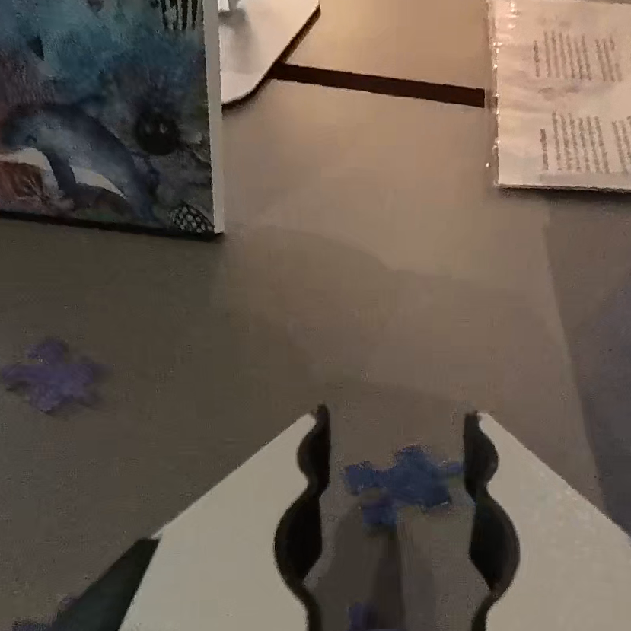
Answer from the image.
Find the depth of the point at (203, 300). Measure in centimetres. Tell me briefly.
Somewhere near 27.8 centimetres.
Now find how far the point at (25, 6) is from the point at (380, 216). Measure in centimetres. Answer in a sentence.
That's roughly 16.2 centimetres.
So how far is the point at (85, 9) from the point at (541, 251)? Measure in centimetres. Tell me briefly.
Straight line: 20.9 centimetres.
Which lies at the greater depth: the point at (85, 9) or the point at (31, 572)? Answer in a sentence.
That would be the point at (85, 9).
